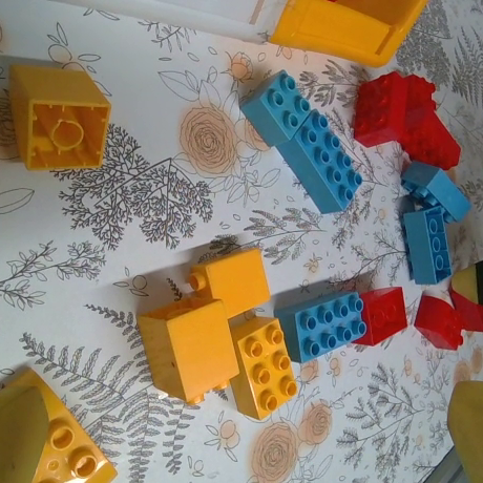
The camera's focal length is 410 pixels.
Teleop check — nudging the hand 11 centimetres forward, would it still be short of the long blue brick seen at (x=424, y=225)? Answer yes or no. Yes
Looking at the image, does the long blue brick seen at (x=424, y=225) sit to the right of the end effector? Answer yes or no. Yes
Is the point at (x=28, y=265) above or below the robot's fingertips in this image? In the image, the point at (x=28, y=265) is above the robot's fingertips.
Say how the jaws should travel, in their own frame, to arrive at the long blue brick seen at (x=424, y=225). Move 5.9 inches right, 2.2 inches down and 9.7 inches forward.
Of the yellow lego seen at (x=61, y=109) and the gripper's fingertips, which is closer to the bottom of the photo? The gripper's fingertips are closer to the bottom edge than the yellow lego seen at (x=61, y=109).
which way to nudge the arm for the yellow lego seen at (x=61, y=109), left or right My answer: left.
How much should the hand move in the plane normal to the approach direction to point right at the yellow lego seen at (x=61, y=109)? To center the yellow lego seen at (x=61, y=109) on the tool axis, the gripper moves 2.9 inches left and 2.1 inches up.
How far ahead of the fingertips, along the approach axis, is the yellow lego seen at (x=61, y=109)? Around 4.0 inches forward.
